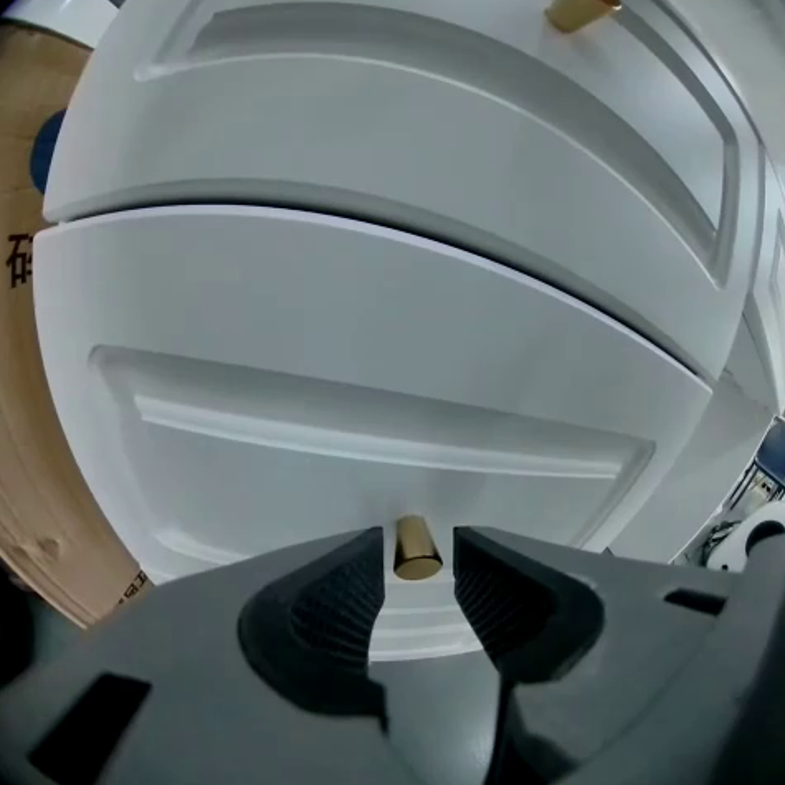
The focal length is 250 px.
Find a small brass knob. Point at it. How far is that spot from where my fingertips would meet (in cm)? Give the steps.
Where the fingertips would meet: at (431, 526), depth ≈ 11.0 cm
Small brass knob: at (413, 551), depth ≈ 10.8 cm
Forward = object depth - fingertip depth = 10.8 - 11.0 = -0.2 cm
Right of the fingertips ≈ -0.8 cm
Down from the fingertips ≈ 1.2 cm
Straight-line distance = √(forward² + right² + down²) = √((-0.2)² + (-0.8)² + 1.2²) = 1.5 cm
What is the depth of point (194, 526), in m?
0.102
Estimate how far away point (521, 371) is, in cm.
8.5
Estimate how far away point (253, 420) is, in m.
0.080
